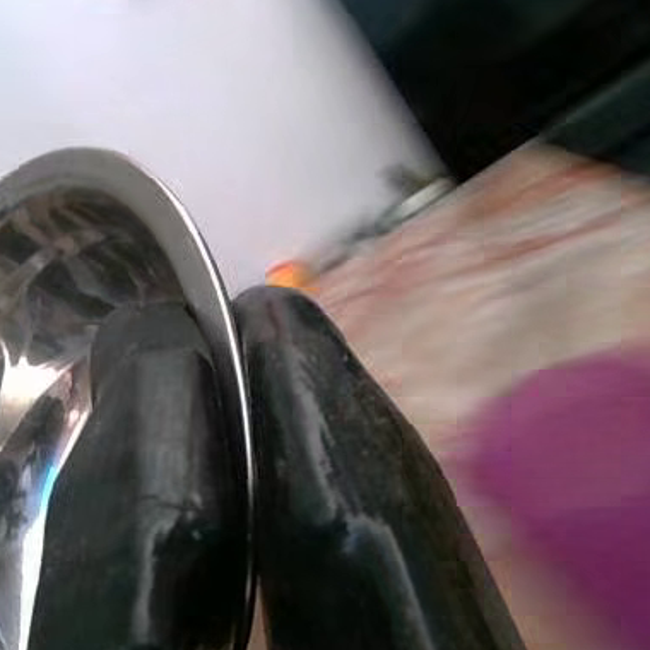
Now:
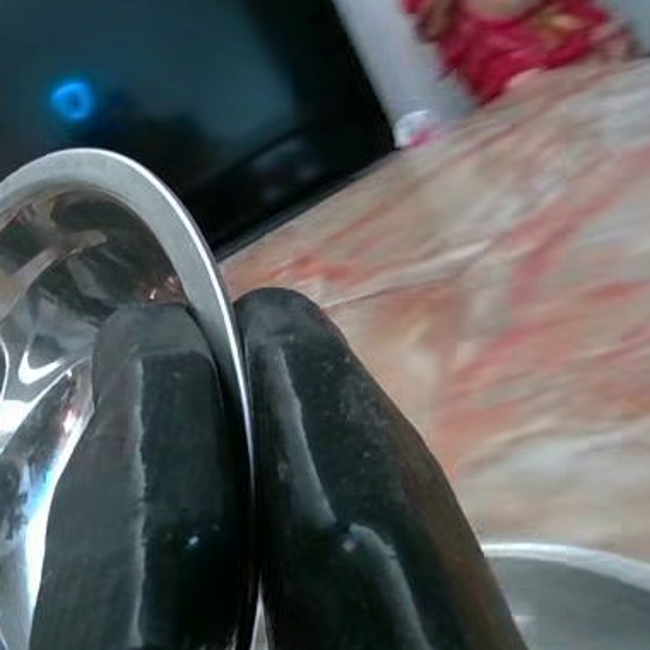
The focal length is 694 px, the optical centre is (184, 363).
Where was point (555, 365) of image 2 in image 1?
out of view
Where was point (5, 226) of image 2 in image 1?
on the gripper
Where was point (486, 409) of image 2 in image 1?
out of view
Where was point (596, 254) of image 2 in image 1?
out of view
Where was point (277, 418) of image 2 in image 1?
on the gripper
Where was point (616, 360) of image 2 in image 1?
out of view
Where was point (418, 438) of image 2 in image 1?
on the gripper
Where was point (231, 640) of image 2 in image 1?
on the gripper
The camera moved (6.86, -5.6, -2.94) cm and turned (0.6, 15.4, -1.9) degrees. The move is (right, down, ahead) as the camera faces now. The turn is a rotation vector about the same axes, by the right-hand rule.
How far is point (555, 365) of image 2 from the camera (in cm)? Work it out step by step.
Same point in image 1: out of view, so can't triangulate
Estimated depth ≈ 33.9 cm
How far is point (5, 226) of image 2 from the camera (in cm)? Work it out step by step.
Same point in image 1: it moves with the camera, so can't triangulate
Estimated depth ≈ 15.5 cm
